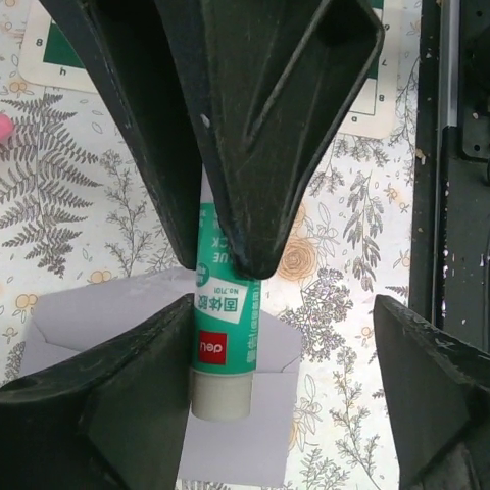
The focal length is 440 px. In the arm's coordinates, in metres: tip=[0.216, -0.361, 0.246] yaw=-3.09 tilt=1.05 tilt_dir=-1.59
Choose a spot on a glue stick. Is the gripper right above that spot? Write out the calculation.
Glue stick: pixel (228, 293)
Spot straight below the gripper: (251, 318)
Offset right in the picture ≈ -0.019 m
Offset up in the picture ≈ 0.001 m
Picture right, in the arm's axes = (cos(yaw), sin(yaw)) = (cos(-3.09), sin(-3.09)) = (-0.999, -0.052)
Picture up, in the arm's axes = (-sin(yaw), cos(yaw)) = (0.052, -0.999)
Move = offset right × picture right + offset up × picture up = -0.019 × (-0.999, -0.052) + 0.001 × (0.052, -0.999) = (0.019, 0.000) m
Goal = tip + move = (0.216, -0.361) + (0.019, 0.000) = (0.235, -0.361) m
Length of the move = √(0.019² + 0.000²) = 0.019 m
Lined up (within 0.02 m)? 0.019 < 0.02, so yes
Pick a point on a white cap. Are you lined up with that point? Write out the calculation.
White cap: pixel (218, 392)
Spot straight below the gripper: (251, 318)
Offset right in the picture ≈ -0.021 m
Offset up in the picture ≈ -0.026 m
Picture right, in the arm's axes = (cos(yaw), sin(yaw)) = (cos(-3.09), sin(-3.09)) = (-0.999, -0.052)
Picture up, in the arm's axes = (-sin(yaw), cos(yaw)) = (0.052, -0.999)
Move = offset right × picture right + offset up × picture up = -0.021 × (-0.999, -0.052) + (-0.026) × (0.052, -0.999) = (0.020, 0.027) m
Goal = tip + move = (0.216, -0.361) + (0.020, 0.027) = (0.236, -0.334) m
Length of the move = √(0.020² + 0.027²) = 0.034 m
Lined up (within 0.02 m)? 0.034 ≥ 0.02, so no
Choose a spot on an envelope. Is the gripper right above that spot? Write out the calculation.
Envelope: pixel (234, 451)
Spot straight below the gripper: (251, 318)
Offset right in the picture ≈ -0.012 m
Offset up in the picture ≈ -0.109 m
Picture right, in the arm's axes = (cos(yaw), sin(yaw)) = (cos(-3.09), sin(-3.09)) = (-0.999, -0.052)
Picture up, in the arm's axes = (-sin(yaw), cos(yaw)) = (0.052, -0.999)
Move = offset right × picture right + offset up × picture up = -0.012 × (-0.999, -0.052) + (-0.109) × (0.052, -0.999) = (0.006, 0.110) m
Goal = tip + move = (0.216, -0.361) + (0.006, 0.110) = (0.222, -0.251) m
Length of the move = √(0.006² + 0.110²) = 0.110 m
Lined up (within 0.02 m)? 0.110 ≥ 0.02, so no
